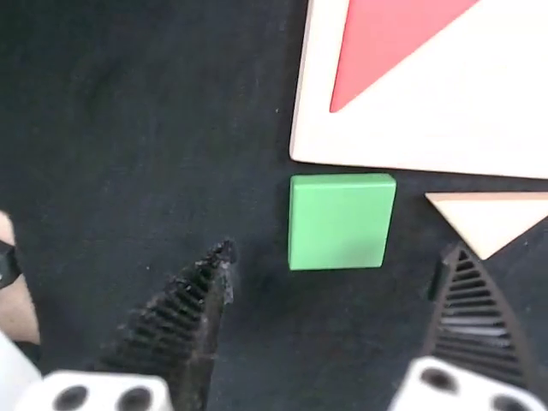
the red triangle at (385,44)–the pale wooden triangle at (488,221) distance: 8 cm
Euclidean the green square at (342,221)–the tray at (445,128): 5 cm
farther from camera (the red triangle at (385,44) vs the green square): the green square
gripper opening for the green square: 4 cm
